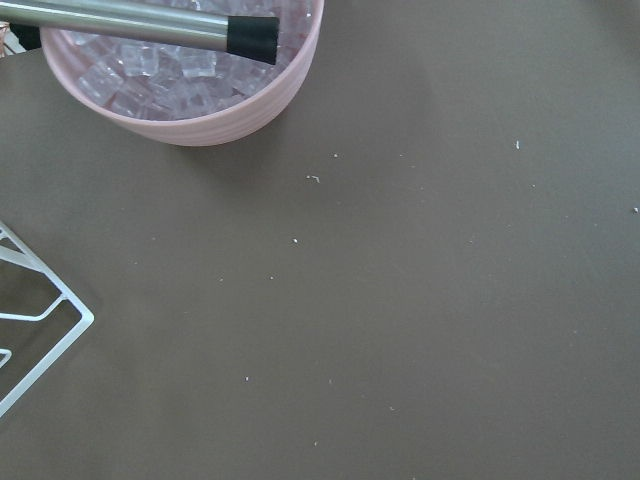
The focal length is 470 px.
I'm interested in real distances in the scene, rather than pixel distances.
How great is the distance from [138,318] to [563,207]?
1.112ft

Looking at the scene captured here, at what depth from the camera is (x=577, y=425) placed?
0.318 metres

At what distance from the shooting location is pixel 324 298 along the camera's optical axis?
1.157 ft

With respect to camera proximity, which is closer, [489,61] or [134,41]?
[134,41]

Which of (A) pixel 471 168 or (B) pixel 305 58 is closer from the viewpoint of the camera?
(B) pixel 305 58

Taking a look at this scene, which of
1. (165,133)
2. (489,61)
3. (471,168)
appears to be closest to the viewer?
(165,133)

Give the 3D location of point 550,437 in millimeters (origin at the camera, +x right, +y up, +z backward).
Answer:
(157, -133, -317)

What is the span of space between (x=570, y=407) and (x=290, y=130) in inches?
11.69

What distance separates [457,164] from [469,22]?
5.43 inches

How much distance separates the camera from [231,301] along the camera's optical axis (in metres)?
0.357

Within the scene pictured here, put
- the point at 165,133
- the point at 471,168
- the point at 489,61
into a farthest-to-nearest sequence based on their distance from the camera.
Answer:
the point at 489,61, the point at 471,168, the point at 165,133

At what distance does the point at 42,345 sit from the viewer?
356mm

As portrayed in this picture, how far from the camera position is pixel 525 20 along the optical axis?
1.337 ft

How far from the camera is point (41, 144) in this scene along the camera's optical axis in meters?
0.405

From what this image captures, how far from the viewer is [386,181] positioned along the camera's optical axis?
14.77 inches

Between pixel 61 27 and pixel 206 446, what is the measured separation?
1.007ft

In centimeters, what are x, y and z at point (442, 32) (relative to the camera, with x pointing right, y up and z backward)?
(10.7, 18.5, -40.9)

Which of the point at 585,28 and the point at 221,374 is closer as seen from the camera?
the point at 221,374

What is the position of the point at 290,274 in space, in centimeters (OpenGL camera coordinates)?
(-2.3, -2.5, -36.0)

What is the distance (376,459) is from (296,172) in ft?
0.735

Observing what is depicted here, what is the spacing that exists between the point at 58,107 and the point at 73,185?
8.0cm

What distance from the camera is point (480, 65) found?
398 millimetres

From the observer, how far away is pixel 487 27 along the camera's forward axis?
408 millimetres
